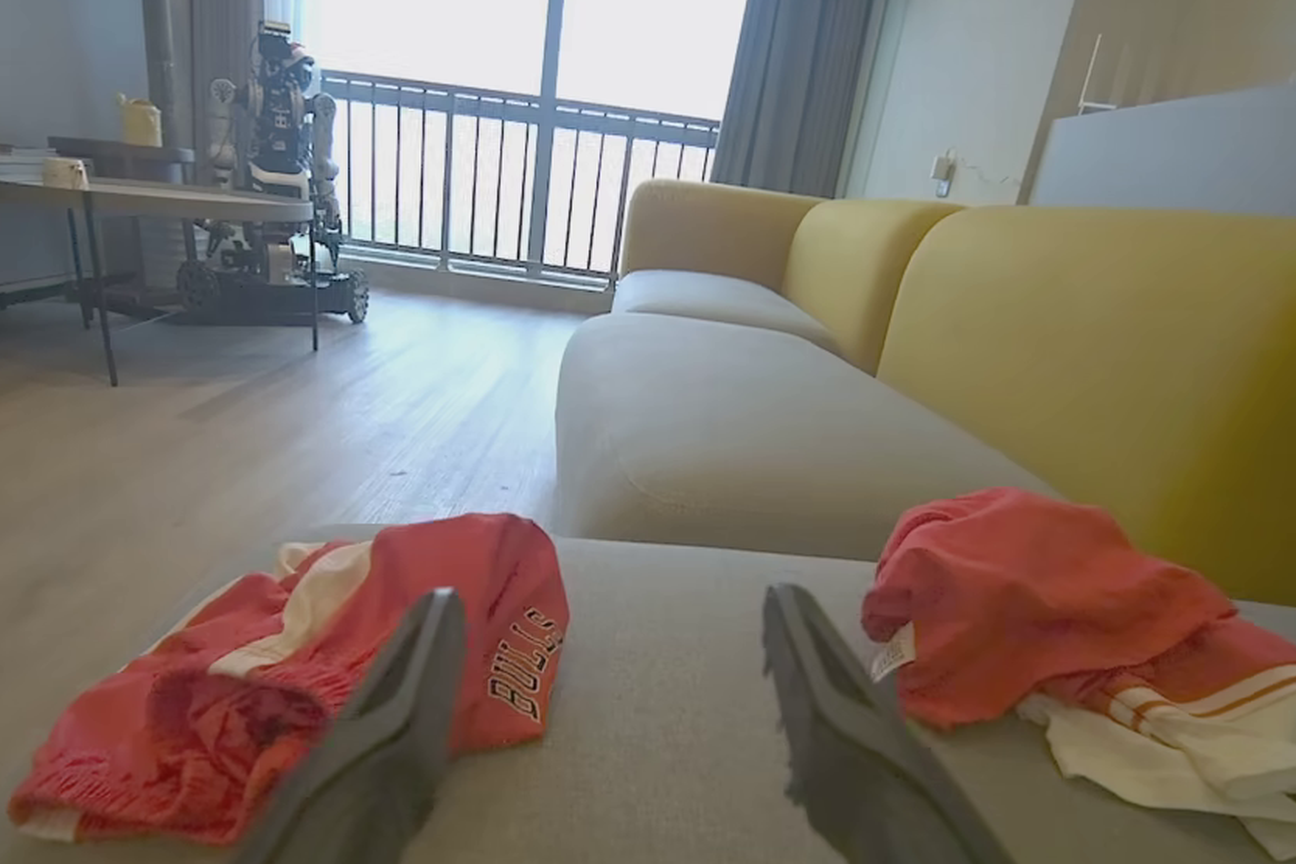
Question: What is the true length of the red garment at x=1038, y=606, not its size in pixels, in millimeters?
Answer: ~172 millimeters

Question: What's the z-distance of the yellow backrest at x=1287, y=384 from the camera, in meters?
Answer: ~0.696 meters

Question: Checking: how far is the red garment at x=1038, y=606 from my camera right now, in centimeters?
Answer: ~35.5 centimeters

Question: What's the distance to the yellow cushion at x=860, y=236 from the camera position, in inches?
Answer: ~79.1 inches

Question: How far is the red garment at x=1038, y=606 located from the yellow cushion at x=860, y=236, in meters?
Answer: ~1.916 meters

